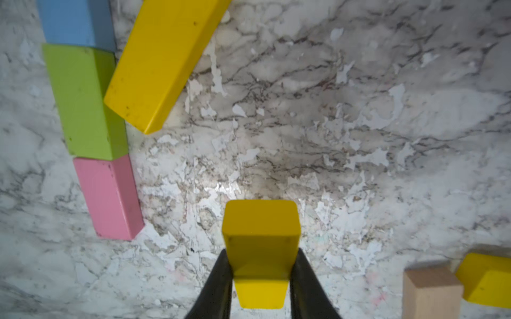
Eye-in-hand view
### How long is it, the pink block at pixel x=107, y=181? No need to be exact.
59 mm

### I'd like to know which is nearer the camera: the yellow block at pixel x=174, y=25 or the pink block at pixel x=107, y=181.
the yellow block

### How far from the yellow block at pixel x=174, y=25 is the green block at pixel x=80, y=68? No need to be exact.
59 mm

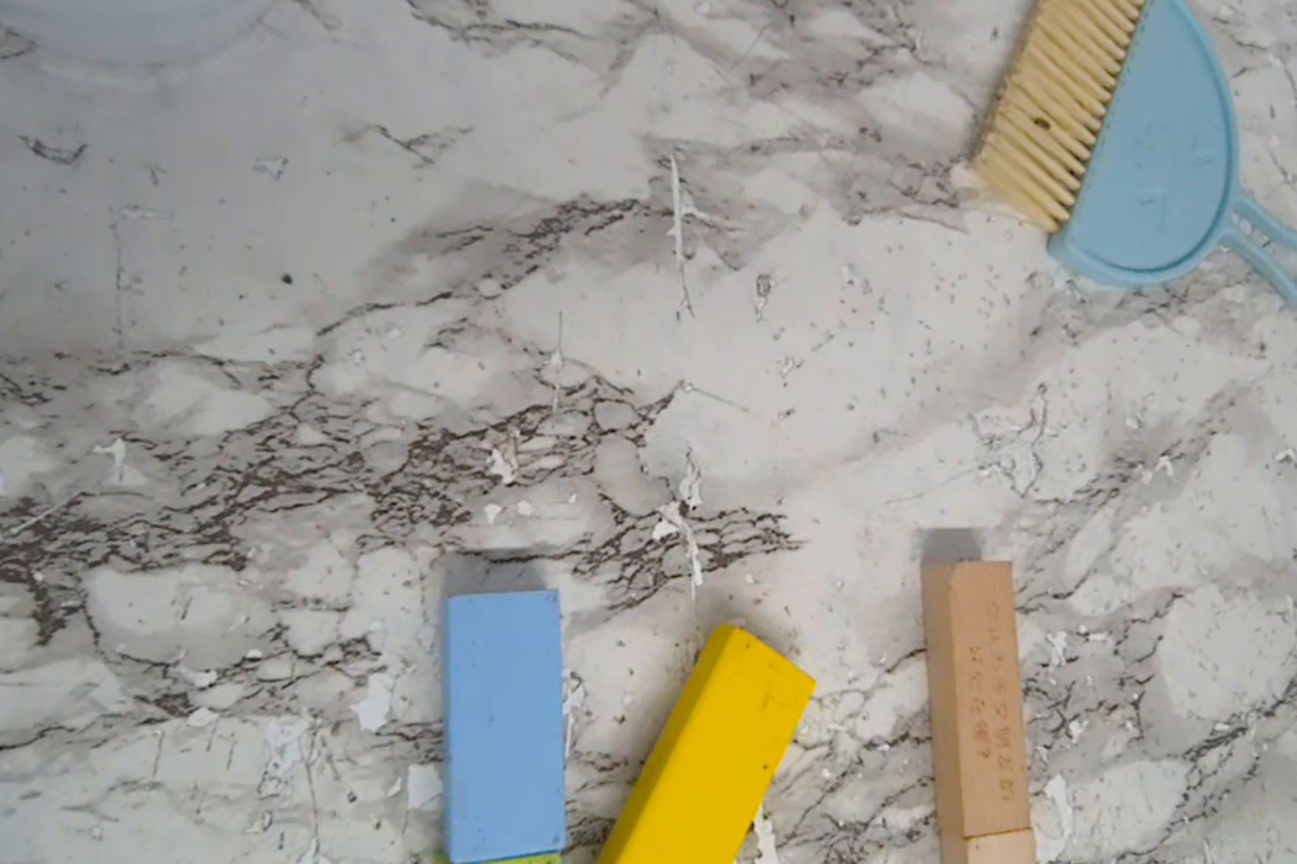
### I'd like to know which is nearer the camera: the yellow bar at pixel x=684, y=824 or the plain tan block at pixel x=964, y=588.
the yellow bar

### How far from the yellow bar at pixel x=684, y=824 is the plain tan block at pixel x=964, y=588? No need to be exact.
107 mm

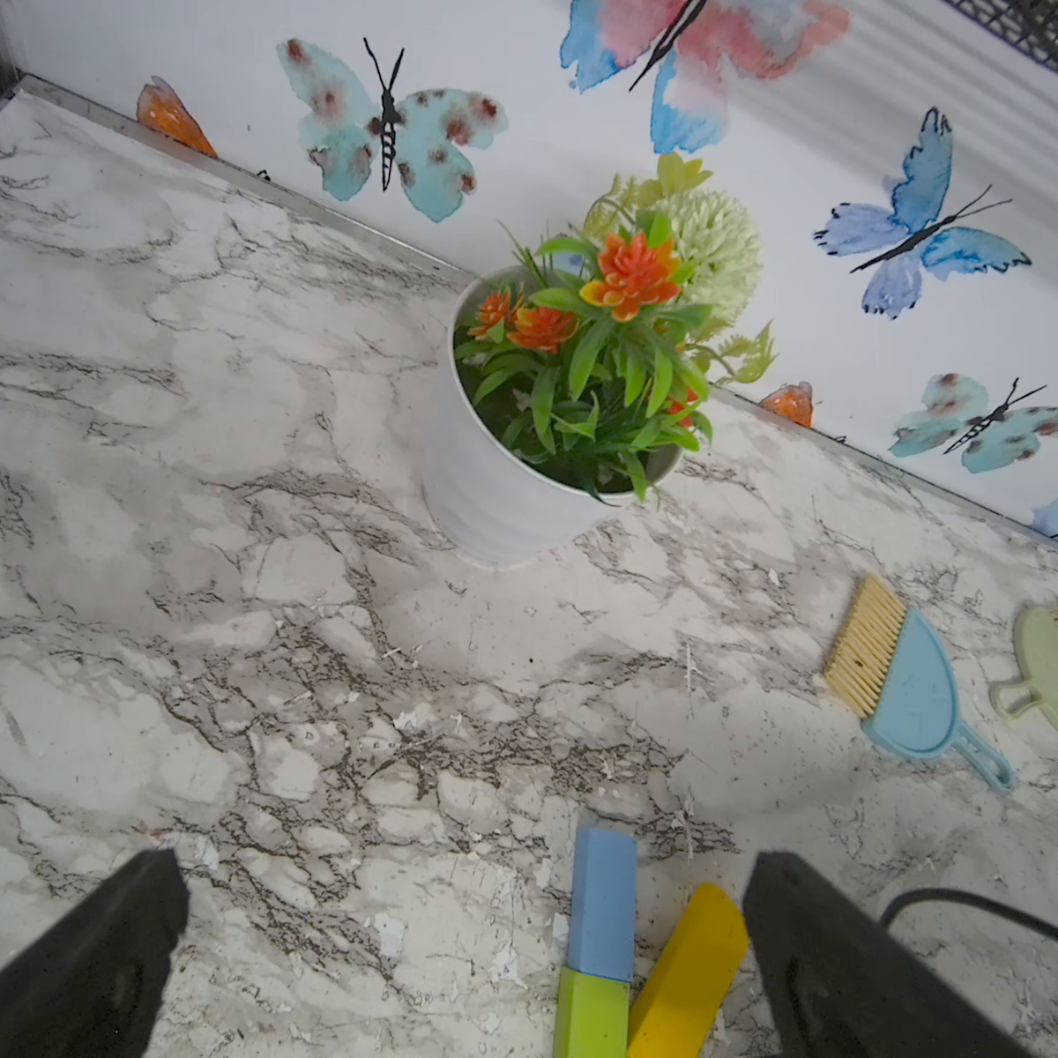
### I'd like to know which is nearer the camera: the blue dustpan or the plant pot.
the plant pot

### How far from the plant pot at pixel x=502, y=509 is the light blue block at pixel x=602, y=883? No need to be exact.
182 mm

